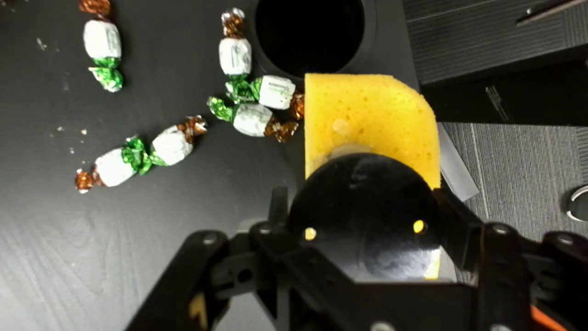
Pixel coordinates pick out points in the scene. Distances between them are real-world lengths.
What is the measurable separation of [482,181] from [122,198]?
1.045m

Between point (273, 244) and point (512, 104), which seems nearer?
point (273, 244)

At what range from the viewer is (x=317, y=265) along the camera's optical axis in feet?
0.306

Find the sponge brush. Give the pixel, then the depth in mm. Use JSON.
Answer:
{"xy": [374, 115], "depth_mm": 166}

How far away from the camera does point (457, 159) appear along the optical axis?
3.185 feet

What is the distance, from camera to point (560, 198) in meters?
1.037

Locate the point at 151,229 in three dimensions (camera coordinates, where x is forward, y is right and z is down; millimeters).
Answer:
(245, -106, 46)

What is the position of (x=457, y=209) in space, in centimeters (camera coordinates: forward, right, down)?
(13.7, 6.6, 1.8)

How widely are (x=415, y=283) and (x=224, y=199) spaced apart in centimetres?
17.0

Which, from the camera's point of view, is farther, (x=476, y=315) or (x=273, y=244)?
(x=273, y=244)

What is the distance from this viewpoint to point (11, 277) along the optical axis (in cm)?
24.9

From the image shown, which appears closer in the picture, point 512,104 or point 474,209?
point 512,104

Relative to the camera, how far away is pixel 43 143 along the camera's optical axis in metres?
0.234

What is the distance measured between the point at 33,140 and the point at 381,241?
0.241m

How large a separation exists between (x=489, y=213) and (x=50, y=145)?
3.686 ft

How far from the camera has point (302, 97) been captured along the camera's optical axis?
228mm

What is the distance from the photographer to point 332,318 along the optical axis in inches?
2.92

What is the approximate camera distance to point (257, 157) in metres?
0.239
